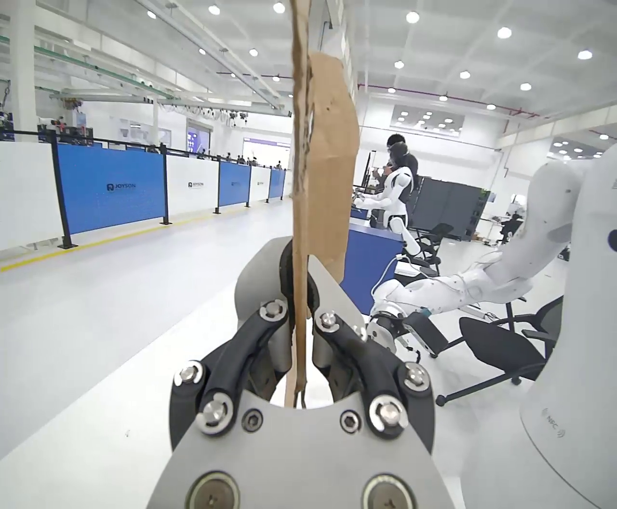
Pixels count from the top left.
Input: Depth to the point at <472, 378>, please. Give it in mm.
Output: I'd estimate 1540 mm.
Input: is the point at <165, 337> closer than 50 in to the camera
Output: yes
